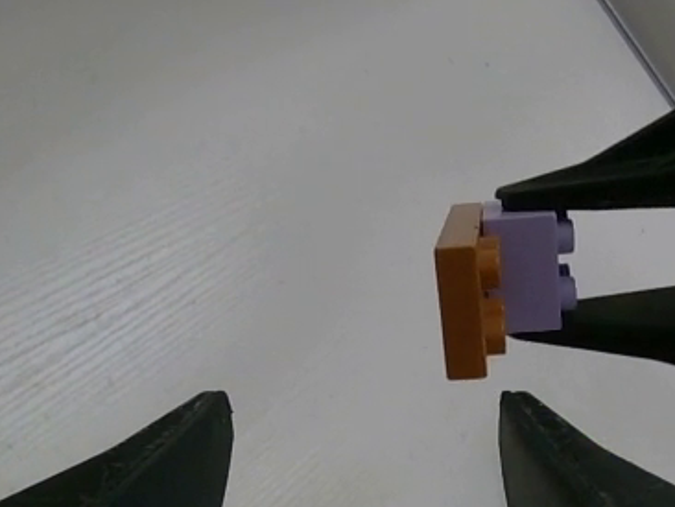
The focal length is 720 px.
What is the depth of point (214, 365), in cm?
39.7
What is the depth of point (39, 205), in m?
0.372
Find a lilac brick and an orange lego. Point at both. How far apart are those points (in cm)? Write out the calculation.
Lilac brick: at (537, 288), depth ≈ 18.9 cm
Orange lego: at (467, 260), depth ≈ 16.4 cm
Gap across the image ≈ 2.2 cm
Depth gap = 18.9 − 16.4 = 2.5 cm
Total distance = √(gap across the image² + depth gap²) = √(2.2² + 2.5²) = 3.3 cm
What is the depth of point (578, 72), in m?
0.689
